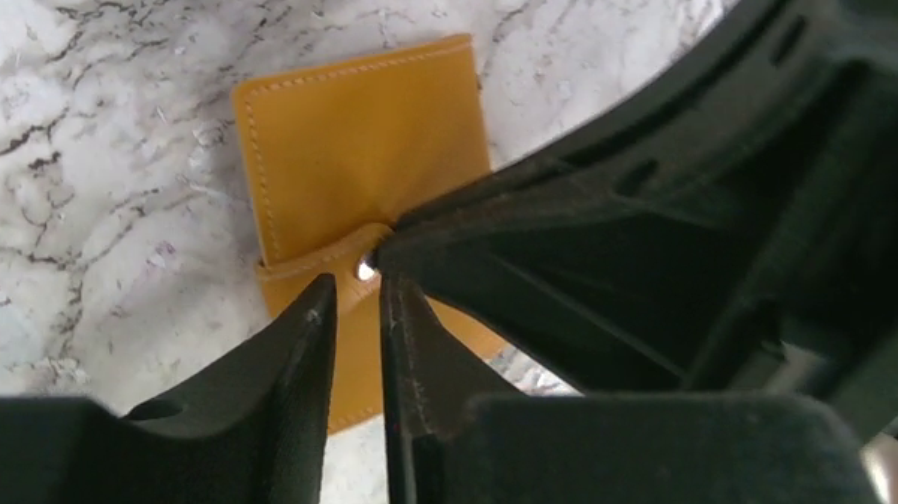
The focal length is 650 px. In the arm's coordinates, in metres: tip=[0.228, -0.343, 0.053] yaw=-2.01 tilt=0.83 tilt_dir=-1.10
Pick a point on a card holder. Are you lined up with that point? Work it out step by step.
Card holder: at (364, 138)
Spot straight below the gripper: (306, 256)
Offset right in the image ≈ 0.018 m
Offset up in the image ≈ 0.030 m
Image right, in the arm's axes = (cos(yaw), sin(yaw)) = (cos(-2.01), sin(-2.01)) = (-0.425, -0.905)
Image up, in the arm's axes = (-sin(yaw), cos(yaw)) = (0.905, -0.425)
Move = offset right × image right + offset up × image up = 0.018 × (-0.425, -0.905) + 0.030 × (0.905, -0.425) = (0.020, -0.029) m
New position = tip + move = (0.228, -0.343) + (0.020, -0.029) = (0.248, -0.372) m
Distance to move = √(0.020² + (-0.029)²) = 0.035 m
Lined up (within 0.02 m)? 0.035 ≥ 0.02, so no
